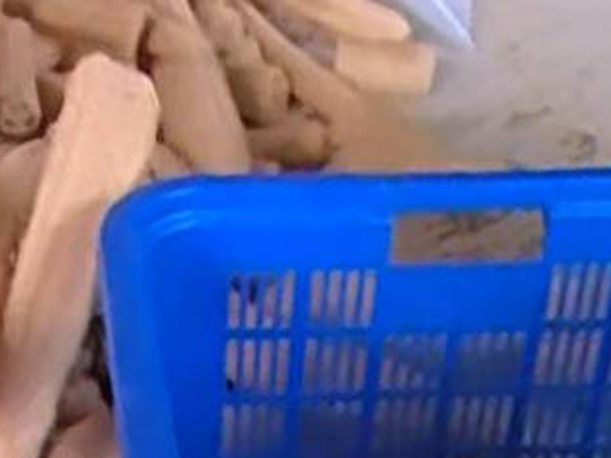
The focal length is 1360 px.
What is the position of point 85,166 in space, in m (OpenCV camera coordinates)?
(-0.172, -0.049, 1.054)

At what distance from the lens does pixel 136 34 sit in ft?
6.13

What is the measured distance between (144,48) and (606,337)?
0.91m

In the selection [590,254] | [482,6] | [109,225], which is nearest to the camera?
[109,225]

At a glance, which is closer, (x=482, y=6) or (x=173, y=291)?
(x=173, y=291)

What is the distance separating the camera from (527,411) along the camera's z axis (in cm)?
119.8

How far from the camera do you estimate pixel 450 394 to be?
1.17m

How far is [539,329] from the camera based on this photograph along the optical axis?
3.808 feet

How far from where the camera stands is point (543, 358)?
1.18 metres

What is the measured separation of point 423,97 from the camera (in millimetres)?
2280

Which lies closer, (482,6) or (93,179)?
(93,179)

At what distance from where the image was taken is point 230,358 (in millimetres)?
1131

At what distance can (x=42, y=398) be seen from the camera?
1.00 metres

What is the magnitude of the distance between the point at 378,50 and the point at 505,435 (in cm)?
117.7

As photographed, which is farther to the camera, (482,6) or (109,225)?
(482,6)

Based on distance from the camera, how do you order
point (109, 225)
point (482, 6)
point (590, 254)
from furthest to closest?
point (482, 6)
point (590, 254)
point (109, 225)

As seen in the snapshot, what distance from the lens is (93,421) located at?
1181 millimetres

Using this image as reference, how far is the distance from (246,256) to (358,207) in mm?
97

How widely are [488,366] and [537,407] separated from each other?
0.211 feet

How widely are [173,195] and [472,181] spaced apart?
0.24 m

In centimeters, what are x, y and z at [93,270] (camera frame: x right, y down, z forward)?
(-15.6, 3.0, 98.9)

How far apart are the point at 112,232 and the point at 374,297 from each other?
230 millimetres

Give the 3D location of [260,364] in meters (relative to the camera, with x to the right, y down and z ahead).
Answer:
(-0.038, 0.113, 1.138)
